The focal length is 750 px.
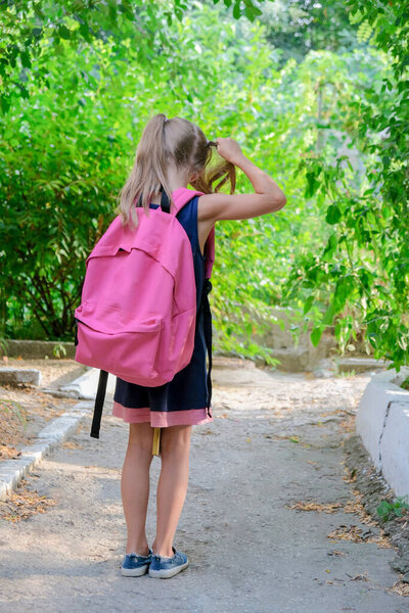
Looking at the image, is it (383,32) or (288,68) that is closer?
(383,32)

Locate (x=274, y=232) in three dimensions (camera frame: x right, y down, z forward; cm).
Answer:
(79, -84, 845)

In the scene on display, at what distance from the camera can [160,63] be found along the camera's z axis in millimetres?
5590

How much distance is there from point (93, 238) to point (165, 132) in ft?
17.4

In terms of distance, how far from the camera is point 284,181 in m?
8.05

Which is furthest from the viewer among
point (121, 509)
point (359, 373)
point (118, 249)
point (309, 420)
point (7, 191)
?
point (359, 373)

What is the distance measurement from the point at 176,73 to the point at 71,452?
3095mm

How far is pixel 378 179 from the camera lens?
14.1 ft

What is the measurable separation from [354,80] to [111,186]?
8754mm

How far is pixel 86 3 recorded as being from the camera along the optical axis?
4414 mm

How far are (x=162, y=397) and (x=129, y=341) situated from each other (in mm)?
270

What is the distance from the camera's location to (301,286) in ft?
15.3

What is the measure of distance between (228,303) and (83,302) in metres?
5.57

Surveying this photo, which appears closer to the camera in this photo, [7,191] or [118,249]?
[118,249]

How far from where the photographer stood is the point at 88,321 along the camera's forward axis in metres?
2.51

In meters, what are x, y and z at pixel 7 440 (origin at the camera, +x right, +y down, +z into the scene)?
(-1.09, 0.75, 4.16)

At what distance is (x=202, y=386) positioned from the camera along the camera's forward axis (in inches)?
104

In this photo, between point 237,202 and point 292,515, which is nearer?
point 237,202

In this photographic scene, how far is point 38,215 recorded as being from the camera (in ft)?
24.1

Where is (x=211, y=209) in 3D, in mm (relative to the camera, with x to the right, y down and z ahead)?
(23, -338, 2621)

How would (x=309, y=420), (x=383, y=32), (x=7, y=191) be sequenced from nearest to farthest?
(x=383, y=32) < (x=309, y=420) < (x=7, y=191)

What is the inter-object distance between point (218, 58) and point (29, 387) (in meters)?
6.74

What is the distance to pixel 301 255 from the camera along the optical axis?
4.65m
